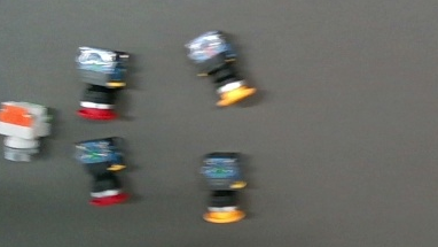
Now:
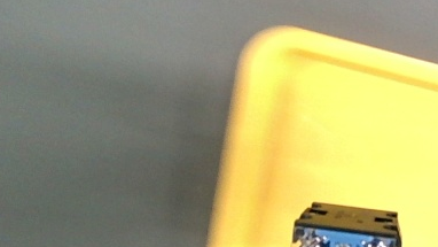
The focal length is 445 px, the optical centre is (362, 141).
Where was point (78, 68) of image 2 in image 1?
[381, 41]
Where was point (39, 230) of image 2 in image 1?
[367, 175]
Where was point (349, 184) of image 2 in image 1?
out of view
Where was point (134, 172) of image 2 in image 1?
[430, 109]
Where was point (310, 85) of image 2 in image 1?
out of view
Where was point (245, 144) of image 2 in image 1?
out of view
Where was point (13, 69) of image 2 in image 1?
[337, 56]
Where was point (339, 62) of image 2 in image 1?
out of view
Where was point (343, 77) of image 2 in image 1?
out of view
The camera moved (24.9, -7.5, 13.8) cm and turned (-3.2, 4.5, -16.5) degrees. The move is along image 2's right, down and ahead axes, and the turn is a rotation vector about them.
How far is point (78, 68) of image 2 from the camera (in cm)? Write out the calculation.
In image 1: (381, 41)
Lens distortion: small
Without the rotation = (381, 41) rotated by (3.2, -4.5, 16.5) degrees = (378, 20)
Disparity in x = 378 - 78 = 300 px
Pixels from centre = 378 - 362 = 16 px
Depth = (focal length * move right - pixels from centre * move ahead) / disparity = (445 * 24.9 - 16 * 13.8) / 300 = (11080.5 - 220.8) / 300 = 10859.7 / 300 = 36.2 cm
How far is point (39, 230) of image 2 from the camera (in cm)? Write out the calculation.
In image 1: (367, 175)
Lens distortion: small
Without the rotation = (367, 175) rotated by (3.2, -4.5, 16.5) degrees = (326, 145)
Disparity in x = 326 - 39 = 287 px
Pixels from centre = 326 - 362 = -36 px
Depth = (focal length * move right - pixels from centre * move ahead) / disparity = (445 * 24.9 - (-36) * 13.8) / 287 = (11080.5 - (-496.8)) / 287 = 11577.3 / 287 = 40.3 cm
